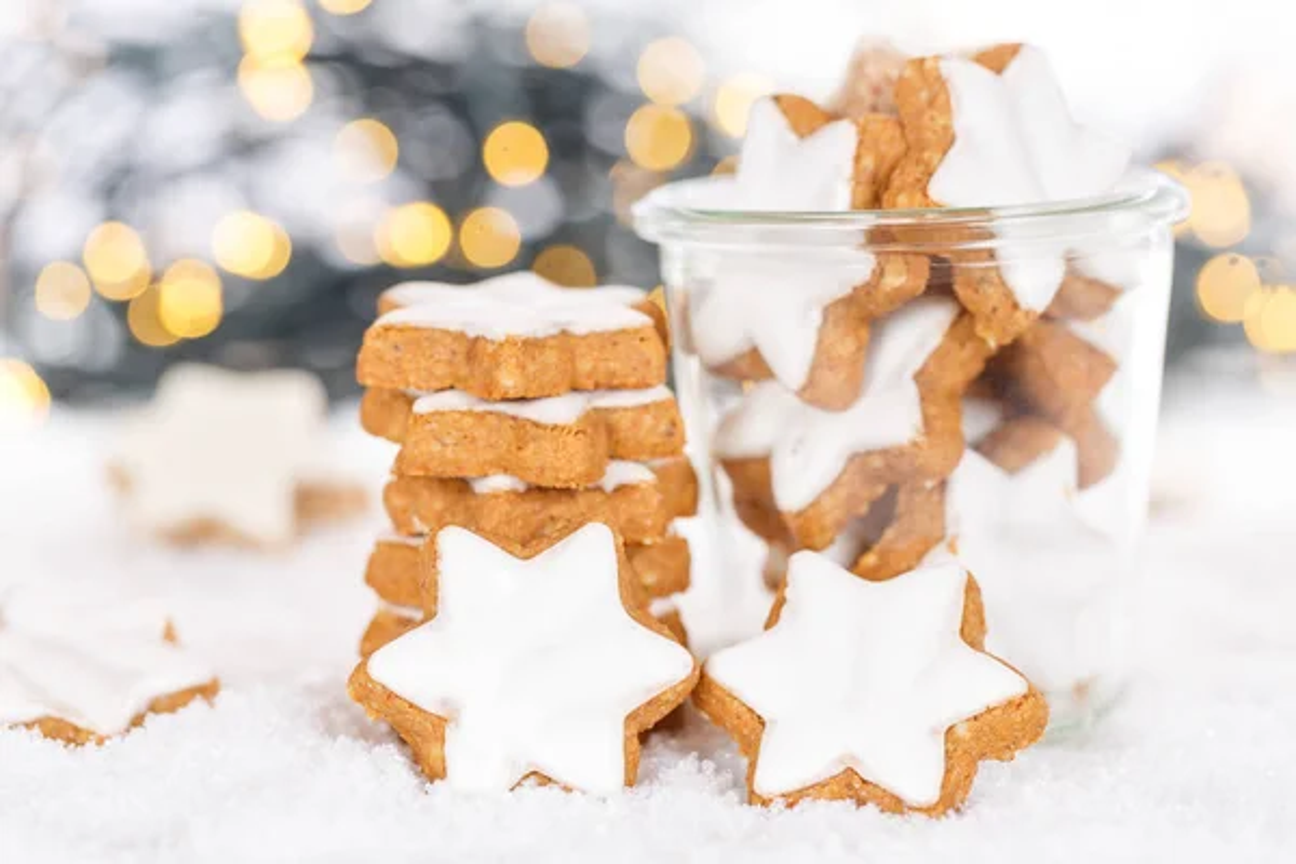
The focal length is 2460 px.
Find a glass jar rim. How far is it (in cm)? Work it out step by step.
Pixel: (908, 225)
Edges: (636, 221), (1184, 212)
Size in pixels = sqrt((1184 - 636)**2 + (221 - 212)**2) = 548 px
Real size ~ 9.3 cm
Distance = focal length * real size / size in pixels = 2460 * 9.3 / 548 = 41.7 cm
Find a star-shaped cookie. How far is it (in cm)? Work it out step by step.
Pixel: (869, 690)
Edges: (700, 685), (1042, 698)
Size in pixels = sqrt((1042 - 700)**2 + (698 - 685)**2) = 342 px
Real size ~ 5.5 cm
Distance = focal length * real size / size in pixels = 2460 * 5.5 / 342 = 39.6 cm
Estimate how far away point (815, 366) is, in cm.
41.5
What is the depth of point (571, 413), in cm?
40.7
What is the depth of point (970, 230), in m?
0.406
